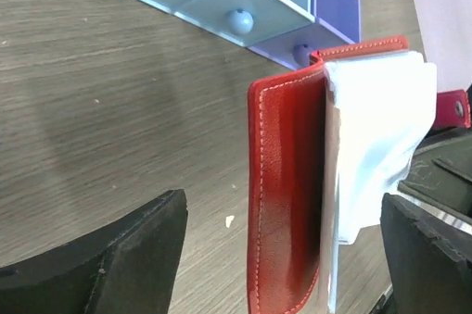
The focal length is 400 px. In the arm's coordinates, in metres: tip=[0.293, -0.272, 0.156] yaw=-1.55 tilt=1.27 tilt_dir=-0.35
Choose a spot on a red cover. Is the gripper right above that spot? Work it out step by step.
Red cover: at (285, 94)
Spot straight below the gripper: (280, 200)
Gap right in the image ≈ -0.014 m
Gap up in the image ≈ 0.034 m
Image right, in the arm's axes = (cos(yaw), sin(yaw)) = (cos(-1.55), sin(-1.55)) = (0.021, -1.000)
Image up, in the arm's axes = (-sin(yaw), cos(yaw)) = (1.000, 0.021)
Move = gap right · image right + gap up · image up = -0.014 · (0.021, -1.000) + 0.034 · (1.000, 0.021) = (0.034, 0.015) m
New position = tip + move = (0.293, -0.272) + (0.034, 0.015) = (0.327, -0.257) m
Distance to move = √(0.034² + 0.015²) = 0.037 m
Lined up (within 0.02 m)? 0.037 ≥ 0.02, so no
